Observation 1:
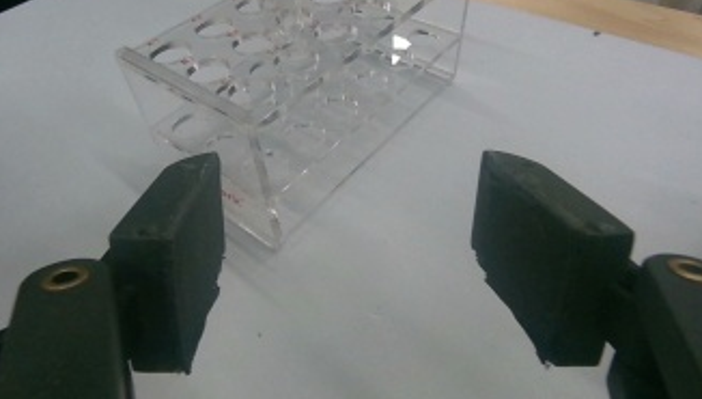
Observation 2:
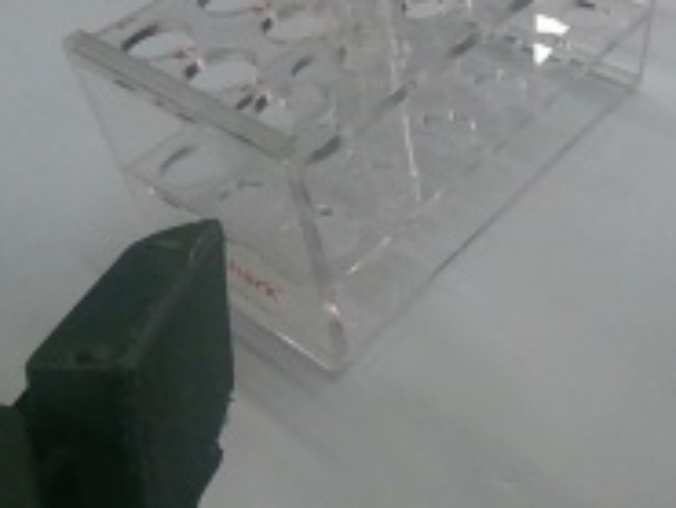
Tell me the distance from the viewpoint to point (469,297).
0.218 meters
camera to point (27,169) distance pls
0.286 meters
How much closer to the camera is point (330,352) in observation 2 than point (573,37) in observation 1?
0.110 meters
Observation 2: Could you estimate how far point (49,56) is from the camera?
0.339 meters
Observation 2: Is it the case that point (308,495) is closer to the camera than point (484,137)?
Yes
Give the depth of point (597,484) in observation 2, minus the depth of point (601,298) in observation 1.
0.097 meters
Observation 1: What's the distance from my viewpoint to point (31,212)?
0.221 meters
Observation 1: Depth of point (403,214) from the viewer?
0.217 meters
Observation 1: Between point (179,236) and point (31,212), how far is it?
0.197 meters
